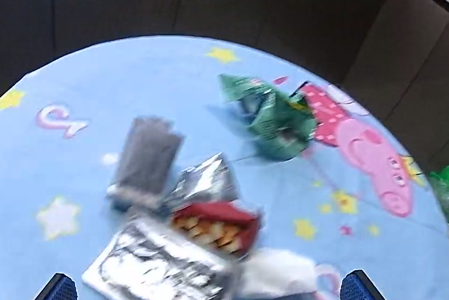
Operator: After a horizontal flip of the image, would the grey packet at (147, 162) sit on the left side of the white crumpled tissue?
Robot: no
Operator: If the arm is centered on the grey packet at (147, 162) and needs to be centered on the red snack packet at (217, 227), does it move left or right in the camera view?
Robot: right
Operator: Passing an item from the spot of the silver wrapper at (201, 181) to the spot of the white crumpled tissue, which image direction does it move: left or right?
Robot: right
Operator: Would a rightward swipe starting at the crumpled green wrapper at (274, 121), as seen by the camera, head toward the silver wrapper at (201, 181)?
Robot: no
